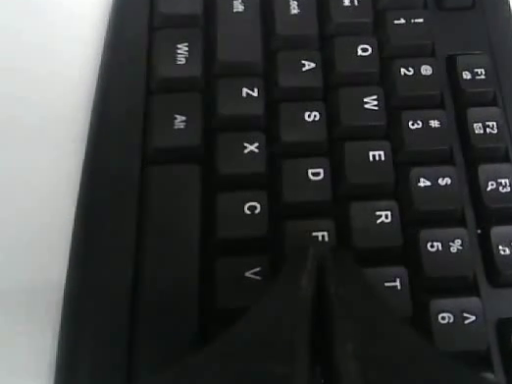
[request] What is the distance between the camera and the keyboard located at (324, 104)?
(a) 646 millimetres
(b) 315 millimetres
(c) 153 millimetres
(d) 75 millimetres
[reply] c
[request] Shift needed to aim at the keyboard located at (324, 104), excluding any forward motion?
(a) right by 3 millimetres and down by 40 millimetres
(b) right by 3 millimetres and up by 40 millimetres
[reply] b
